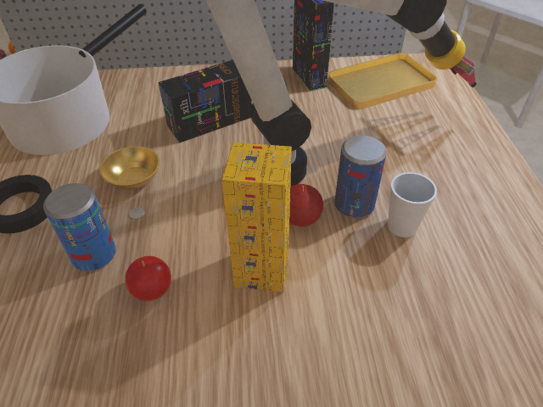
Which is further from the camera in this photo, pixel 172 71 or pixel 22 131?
pixel 172 71

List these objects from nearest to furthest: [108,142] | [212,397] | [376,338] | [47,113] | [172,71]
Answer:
[212,397] → [376,338] → [47,113] → [108,142] → [172,71]

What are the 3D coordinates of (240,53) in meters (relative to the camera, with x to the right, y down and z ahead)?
(-0.041, -0.197, 0.620)

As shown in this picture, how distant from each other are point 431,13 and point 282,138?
0.920ft

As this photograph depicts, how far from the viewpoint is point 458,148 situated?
87.5 centimetres

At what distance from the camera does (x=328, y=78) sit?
102.7 cm

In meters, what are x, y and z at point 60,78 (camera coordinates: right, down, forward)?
(-0.436, -0.259, 0.972)

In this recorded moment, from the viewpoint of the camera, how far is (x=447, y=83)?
3.375 ft

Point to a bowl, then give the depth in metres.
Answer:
(130, 167), 0.840 metres

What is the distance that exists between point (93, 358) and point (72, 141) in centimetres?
43.9

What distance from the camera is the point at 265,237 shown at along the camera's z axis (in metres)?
0.579

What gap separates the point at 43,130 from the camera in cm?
83.2

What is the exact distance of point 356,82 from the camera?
102.9 cm

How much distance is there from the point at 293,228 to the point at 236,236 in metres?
0.177

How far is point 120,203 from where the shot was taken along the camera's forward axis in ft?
2.576

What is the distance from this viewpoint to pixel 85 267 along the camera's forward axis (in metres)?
0.678

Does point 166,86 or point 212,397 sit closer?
point 212,397

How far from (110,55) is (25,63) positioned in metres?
0.504
